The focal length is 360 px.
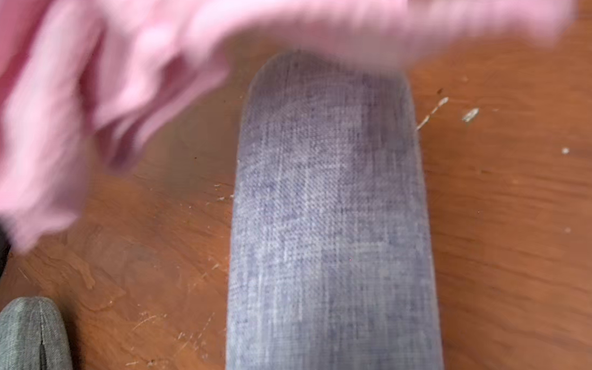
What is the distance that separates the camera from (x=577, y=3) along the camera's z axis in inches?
4.21

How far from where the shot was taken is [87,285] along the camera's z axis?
25.3 cm

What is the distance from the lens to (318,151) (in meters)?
0.091

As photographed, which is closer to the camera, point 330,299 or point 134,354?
point 330,299

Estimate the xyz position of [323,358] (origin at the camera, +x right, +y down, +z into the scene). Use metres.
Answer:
(0.006, 0.035, 0.076)

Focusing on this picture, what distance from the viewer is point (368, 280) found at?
0.080 metres

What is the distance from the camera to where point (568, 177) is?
0.093 metres

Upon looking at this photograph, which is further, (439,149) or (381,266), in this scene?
(439,149)

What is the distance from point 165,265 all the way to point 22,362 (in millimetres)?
83

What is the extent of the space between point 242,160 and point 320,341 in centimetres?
5.1

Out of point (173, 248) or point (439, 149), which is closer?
point (439, 149)

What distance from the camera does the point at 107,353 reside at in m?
0.214

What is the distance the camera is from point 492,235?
0.101 metres

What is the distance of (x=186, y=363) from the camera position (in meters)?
0.168

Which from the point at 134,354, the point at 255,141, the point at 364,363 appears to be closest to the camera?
the point at 364,363

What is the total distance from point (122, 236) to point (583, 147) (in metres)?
0.246

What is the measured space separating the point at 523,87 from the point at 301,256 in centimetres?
8.8

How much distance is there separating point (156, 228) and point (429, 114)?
6.55 inches

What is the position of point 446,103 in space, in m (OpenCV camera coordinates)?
(0.054, -0.027, 0.125)

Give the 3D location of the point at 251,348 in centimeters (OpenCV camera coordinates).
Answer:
(-1.0, 3.6, 8.4)

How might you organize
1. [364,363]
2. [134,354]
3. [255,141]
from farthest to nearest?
[134,354] > [255,141] > [364,363]

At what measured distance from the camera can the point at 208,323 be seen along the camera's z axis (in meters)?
0.167
